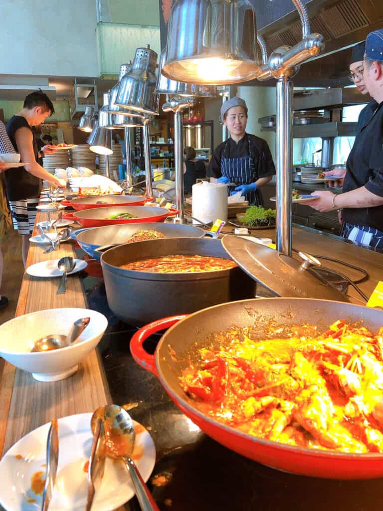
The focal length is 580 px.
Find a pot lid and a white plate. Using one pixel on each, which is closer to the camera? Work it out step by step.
Pot lid: at (280, 270), depth ≈ 127.3 cm
White plate: at (52, 268), depth ≈ 174.4 cm
Depths: 127.3 < 174.4
Answer: pot lid
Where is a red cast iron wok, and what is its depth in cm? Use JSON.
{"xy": [107, 212], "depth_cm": 235.3}
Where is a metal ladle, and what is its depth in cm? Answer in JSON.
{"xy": [62, 339], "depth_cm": 122.2}
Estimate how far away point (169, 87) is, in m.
2.010
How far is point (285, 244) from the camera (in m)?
1.509
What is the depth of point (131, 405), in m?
1.136
